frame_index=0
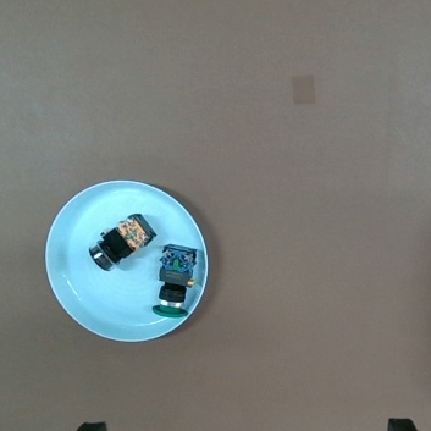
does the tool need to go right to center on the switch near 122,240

no

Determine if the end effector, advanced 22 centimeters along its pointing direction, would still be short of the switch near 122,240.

yes

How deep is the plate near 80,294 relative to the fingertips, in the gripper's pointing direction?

approximately 38.7 centimeters

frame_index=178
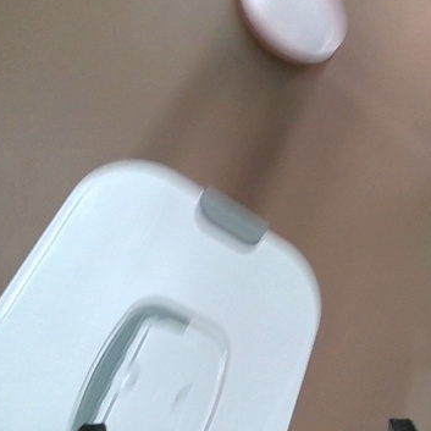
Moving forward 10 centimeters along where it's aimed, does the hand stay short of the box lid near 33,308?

yes

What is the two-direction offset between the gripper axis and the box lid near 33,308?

16.0 centimeters to the left and 0.9 centimeters up

